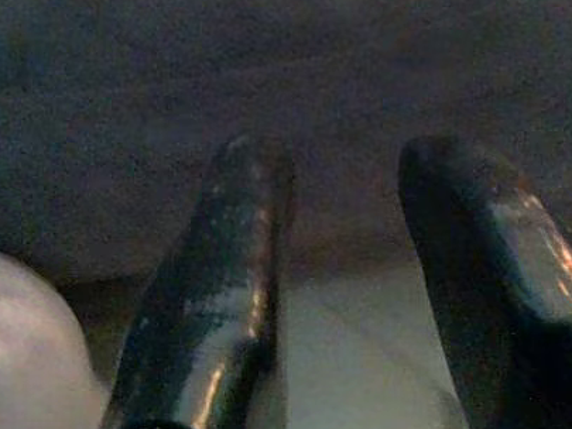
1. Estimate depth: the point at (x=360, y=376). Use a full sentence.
From the viewpoint of this photo, the point at (x=360, y=376) is 55.0 centimeters away.
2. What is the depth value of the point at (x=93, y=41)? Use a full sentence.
The distance from the camera to the point at (x=93, y=41) is 18.9 centimeters.
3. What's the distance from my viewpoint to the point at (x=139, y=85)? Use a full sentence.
From the look of it, the point at (x=139, y=85) is 20.2 centimeters from the camera.
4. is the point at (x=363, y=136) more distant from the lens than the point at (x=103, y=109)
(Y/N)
Y.
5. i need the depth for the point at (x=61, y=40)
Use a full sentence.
The point at (x=61, y=40) appears at a camera distance of 18.7 centimeters.
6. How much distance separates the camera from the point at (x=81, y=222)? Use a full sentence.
In camera coordinates, the point at (x=81, y=222) has a depth of 24.5 centimeters.
